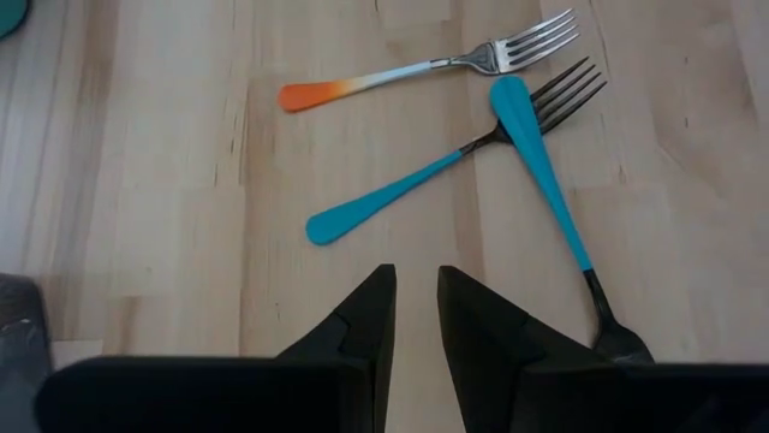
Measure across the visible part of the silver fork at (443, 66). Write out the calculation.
Physical size: about 17.8 cm
Opposite edges: (284, 109), (576, 31)
Size in pixels = sqrt((576 - 284)^2 + (109 - 31)^2) = 302 px
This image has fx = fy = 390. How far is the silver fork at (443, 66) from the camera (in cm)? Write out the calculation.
Distance = focal length * physical size / size in pixels = 390 * 17.8 / 302 = 23.0 cm
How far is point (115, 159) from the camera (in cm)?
26.4
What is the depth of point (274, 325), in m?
0.219
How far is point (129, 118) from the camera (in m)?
0.269
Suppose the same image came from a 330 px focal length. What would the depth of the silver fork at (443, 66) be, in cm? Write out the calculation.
Distance = focal length * physical size / size in pixels = 330 * 17.8 / 302 = 19.5 cm
